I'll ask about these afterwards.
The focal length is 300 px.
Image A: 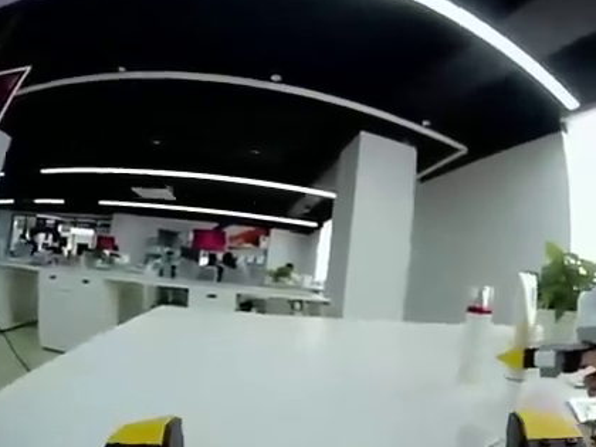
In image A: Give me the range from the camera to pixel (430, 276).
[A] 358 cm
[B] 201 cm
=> A
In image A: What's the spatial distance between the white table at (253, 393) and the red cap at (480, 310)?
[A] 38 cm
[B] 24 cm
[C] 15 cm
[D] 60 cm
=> A
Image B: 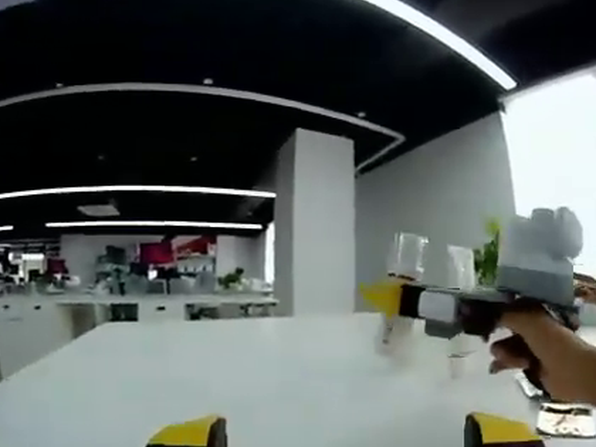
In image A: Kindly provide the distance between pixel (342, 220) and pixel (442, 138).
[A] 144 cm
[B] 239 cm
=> A
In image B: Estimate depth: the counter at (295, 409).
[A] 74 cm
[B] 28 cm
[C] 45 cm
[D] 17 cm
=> B
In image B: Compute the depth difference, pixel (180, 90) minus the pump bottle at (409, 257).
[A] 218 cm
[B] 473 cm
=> A
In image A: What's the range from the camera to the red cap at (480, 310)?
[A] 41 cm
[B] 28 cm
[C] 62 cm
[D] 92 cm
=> A
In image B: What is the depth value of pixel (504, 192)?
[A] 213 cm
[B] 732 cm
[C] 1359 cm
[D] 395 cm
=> A
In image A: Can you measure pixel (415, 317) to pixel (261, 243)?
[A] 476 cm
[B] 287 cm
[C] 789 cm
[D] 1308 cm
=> B
